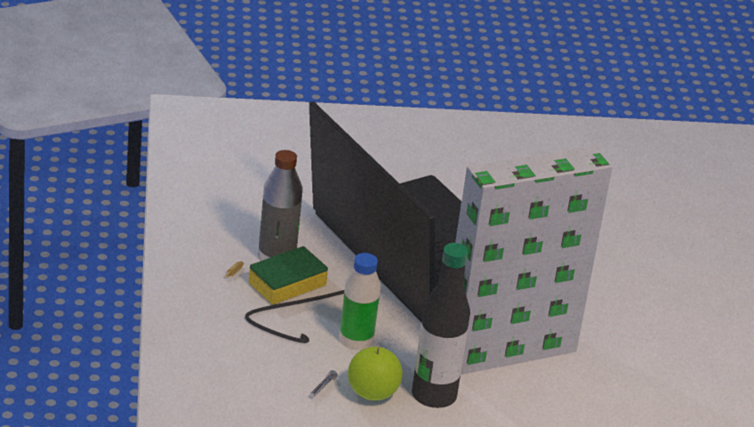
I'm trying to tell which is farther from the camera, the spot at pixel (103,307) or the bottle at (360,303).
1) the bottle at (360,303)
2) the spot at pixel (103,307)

2) the spot at pixel (103,307)

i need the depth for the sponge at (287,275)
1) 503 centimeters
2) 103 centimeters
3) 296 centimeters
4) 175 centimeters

3) 296 centimeters

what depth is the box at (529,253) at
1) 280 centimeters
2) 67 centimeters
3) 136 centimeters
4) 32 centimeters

1) 280 centimeters

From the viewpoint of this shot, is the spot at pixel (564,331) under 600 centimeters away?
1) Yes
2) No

1) Yes

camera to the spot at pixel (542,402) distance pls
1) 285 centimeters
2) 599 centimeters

1) 285 centimeters

